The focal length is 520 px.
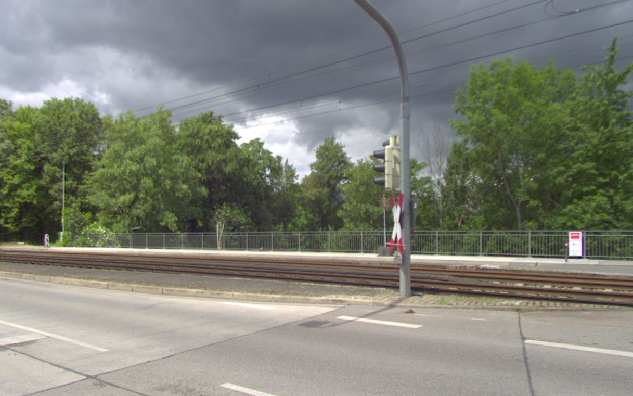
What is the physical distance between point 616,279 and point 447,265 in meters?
4.81

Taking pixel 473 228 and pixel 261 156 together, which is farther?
pixel 261 156

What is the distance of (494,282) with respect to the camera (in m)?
14.2

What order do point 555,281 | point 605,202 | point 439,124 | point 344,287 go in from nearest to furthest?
point 344,287, point 555,281, point 605,202, point 439,124

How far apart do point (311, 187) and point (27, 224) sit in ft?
121

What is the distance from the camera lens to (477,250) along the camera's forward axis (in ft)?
95.8

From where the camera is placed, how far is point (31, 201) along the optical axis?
5596 cm

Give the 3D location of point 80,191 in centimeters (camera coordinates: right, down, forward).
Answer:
(-2678, -74, 5621)

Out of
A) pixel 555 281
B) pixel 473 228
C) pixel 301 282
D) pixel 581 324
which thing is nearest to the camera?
pixel 581 324

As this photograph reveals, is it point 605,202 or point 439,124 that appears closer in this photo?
point 605,202

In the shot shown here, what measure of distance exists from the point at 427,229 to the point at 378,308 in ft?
74.4

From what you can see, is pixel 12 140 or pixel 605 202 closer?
pixel 605 202

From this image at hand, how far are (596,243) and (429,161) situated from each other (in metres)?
9.35

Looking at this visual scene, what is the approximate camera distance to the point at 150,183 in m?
43.9

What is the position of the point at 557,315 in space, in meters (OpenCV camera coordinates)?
(3.81, 1.84, 8.79)

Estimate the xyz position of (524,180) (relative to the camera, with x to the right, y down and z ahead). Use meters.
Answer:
(9.73, -0.77, 26.24)

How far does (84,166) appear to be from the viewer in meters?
57.5

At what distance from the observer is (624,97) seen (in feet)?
89.5

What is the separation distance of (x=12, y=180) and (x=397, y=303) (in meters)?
55.3

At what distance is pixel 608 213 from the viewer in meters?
25.1

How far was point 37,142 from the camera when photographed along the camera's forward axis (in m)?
56.6

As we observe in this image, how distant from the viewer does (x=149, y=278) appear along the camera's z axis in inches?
591

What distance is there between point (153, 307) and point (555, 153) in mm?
26748
